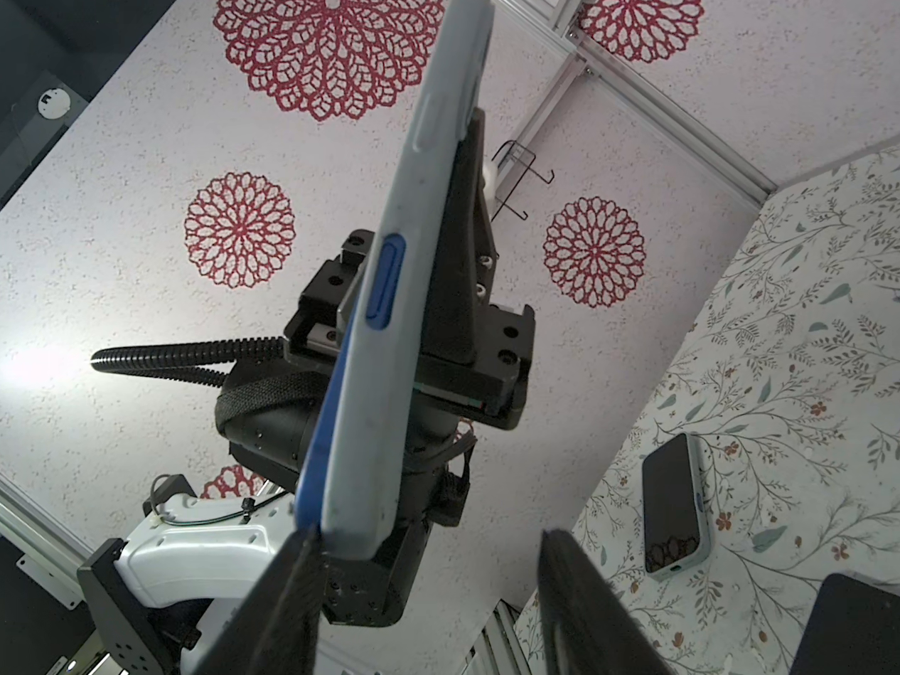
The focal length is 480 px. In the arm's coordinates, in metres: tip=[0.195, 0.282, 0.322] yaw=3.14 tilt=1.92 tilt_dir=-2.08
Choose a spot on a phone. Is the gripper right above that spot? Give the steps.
Phone: at (871, 639)
Going straight down, the gripper lands at: (427, 556)
Error right in the image ≈ 0.064 m
Error up in the image ≈ 0.206 m, after correcting for the viewing angle (in raw pixels, the point is below the landing spot)
Image right, in the arm's axes = (cos(yaw), sin(yaw)) = (cos(3.14), sin(3.14)) = (-1.000, 0.002)
Image up, in the arm's axes = (-sin(yaw), cos(yaw)) = (-0.002, -1.000)
Move = error right * image right + error up * image up = 0.064 * (-1.000, 0.002) + 0.206 * (-0.002, -1.000) = (-0.064, -0.206) m
New position = tip + move = (0.195, 0.282) + (-0.064, -0.206) = (0.131, 0.076) m
Length of the move = sqrt((-0.064)^2 + (-0.206)^2) = 0.216 m
Lined up (within 0.02 m)? 0.216 >= 0.02, so no
